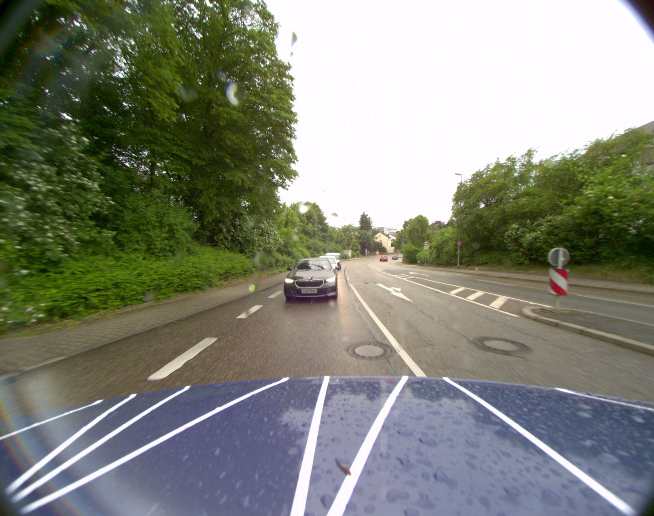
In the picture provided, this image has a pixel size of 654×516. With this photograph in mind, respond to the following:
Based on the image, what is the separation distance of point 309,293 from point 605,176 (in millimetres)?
16678

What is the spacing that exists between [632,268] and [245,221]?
68.6ft

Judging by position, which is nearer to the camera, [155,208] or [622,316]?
[622,316]

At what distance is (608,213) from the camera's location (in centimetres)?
1127

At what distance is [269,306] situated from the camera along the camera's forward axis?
791 cm

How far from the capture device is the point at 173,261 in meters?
8.73

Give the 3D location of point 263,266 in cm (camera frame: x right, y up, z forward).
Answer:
(-424, -56, 1542)

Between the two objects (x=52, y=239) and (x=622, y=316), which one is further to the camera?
(x=622, y=316)

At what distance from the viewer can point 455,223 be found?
909 inches

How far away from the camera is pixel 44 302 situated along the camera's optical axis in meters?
4.85

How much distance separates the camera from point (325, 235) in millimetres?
63700

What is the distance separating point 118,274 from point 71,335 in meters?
2.25

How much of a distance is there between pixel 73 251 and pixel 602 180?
22.2 metres

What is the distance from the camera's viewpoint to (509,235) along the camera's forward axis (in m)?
17.7

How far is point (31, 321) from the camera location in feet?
15.0

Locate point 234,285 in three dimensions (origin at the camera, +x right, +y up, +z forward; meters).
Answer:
(-4.61, -1.39, 11.50)

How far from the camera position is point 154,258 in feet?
26.6

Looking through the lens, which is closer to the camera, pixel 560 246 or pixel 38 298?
pixel 38 298

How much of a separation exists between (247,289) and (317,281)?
5.03 m

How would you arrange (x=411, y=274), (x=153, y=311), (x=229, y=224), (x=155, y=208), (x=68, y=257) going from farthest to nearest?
(x=411, y=274) → (x=229, y=224) → (x=155, y=208) → (x=153, y=311) → (x=68, y=257)

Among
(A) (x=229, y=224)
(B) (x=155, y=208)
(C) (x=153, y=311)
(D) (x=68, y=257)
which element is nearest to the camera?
(D) (x=68, y=257)

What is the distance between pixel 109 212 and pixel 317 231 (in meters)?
47.4

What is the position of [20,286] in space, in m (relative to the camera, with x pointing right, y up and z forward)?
(-6.42, -0.60, 4.86)
